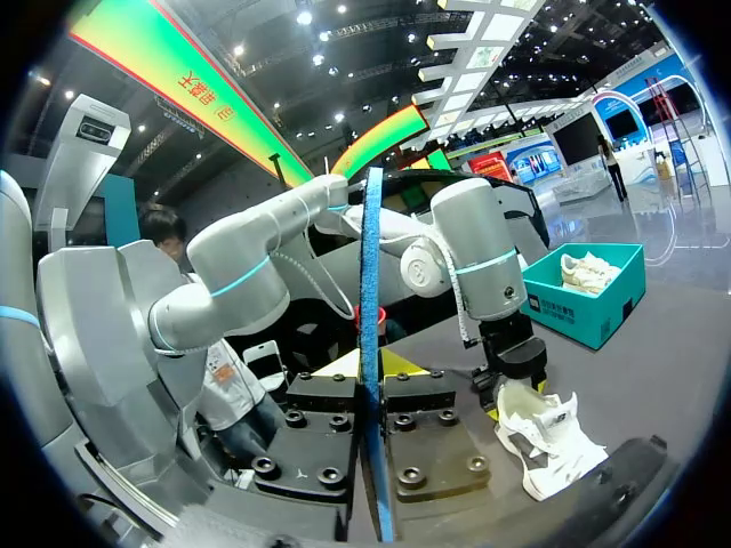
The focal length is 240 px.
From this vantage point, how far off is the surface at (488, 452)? 29.3 centimeters or so.
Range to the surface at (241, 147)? Roughly 493.4 centimeters.
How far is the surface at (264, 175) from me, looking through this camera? Estimated at 589.6 centimeters.
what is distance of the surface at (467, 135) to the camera I'd estimate 719.0 centimeters.
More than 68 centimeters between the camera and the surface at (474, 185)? no
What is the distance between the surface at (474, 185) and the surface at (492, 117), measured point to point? The distance is about 948.9 centimeters.
